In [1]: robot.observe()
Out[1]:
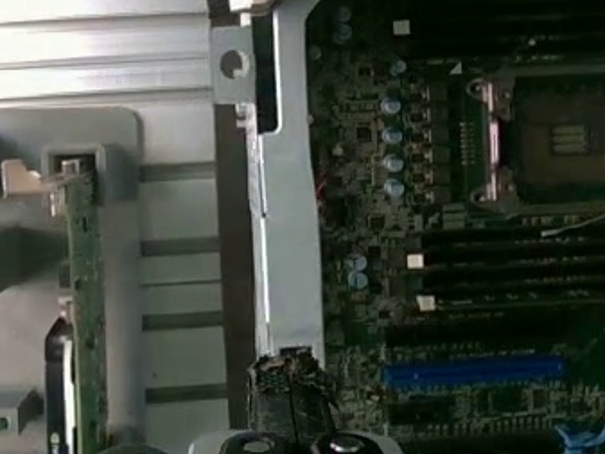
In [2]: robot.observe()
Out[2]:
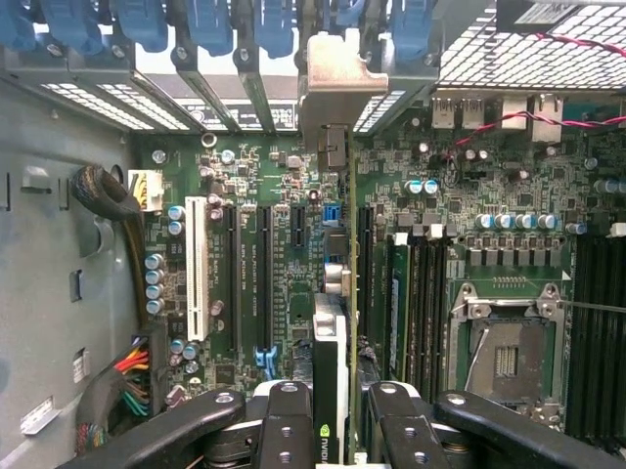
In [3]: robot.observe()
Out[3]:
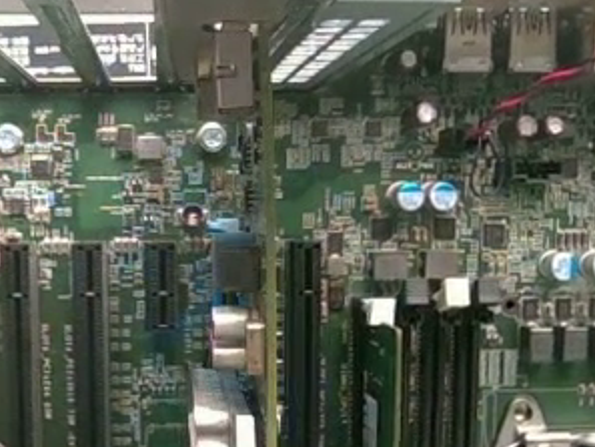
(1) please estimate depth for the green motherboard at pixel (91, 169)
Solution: 22.3 centimeters
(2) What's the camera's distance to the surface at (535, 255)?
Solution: 24.5 centimeters
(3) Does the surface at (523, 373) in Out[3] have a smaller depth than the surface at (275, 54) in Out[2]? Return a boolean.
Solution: False
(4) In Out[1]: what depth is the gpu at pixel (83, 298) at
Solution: 30.3 centimeters
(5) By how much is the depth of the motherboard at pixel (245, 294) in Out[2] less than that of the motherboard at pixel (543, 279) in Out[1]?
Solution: 13.1 centimeters
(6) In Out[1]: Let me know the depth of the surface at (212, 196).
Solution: 37.4 centimeters
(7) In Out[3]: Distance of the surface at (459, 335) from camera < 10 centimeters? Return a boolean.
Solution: False
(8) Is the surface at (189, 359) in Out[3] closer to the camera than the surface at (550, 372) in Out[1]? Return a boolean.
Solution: True
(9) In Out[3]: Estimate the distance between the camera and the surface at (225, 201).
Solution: 23.0 centimeters
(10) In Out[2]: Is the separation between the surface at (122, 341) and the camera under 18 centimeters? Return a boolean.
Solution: False
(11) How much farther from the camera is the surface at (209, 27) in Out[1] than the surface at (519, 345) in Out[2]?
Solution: 11.7 centimeters
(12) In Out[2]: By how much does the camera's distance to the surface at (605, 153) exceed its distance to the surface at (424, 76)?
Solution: 11.4 centimeters
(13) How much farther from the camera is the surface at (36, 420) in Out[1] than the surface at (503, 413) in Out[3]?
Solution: 12.7 centimeters
